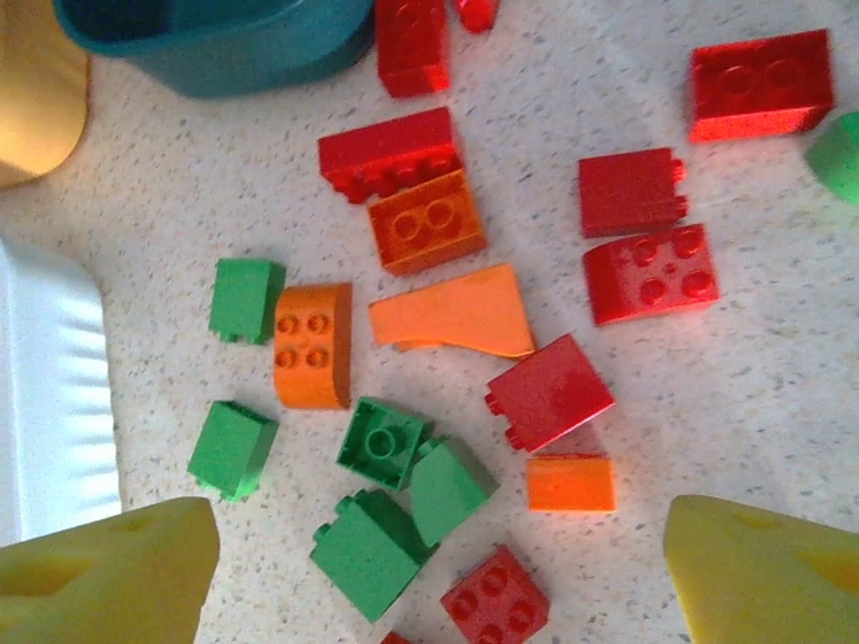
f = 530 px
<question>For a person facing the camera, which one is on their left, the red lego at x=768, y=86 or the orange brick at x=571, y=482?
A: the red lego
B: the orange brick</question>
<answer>A</answer>
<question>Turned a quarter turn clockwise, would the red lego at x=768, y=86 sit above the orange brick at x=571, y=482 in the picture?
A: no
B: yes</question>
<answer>A</answer>
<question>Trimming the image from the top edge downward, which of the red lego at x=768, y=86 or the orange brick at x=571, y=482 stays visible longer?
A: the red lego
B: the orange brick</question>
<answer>B</answer>
